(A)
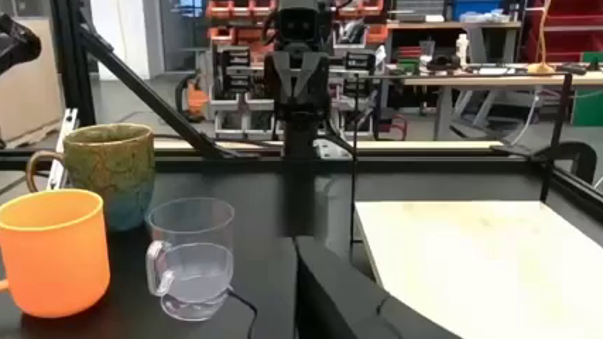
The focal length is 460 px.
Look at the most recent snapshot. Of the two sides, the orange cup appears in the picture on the left.
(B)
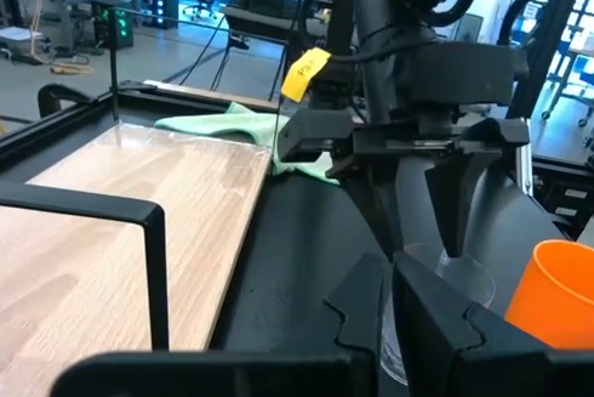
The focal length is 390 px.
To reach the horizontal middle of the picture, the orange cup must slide left.
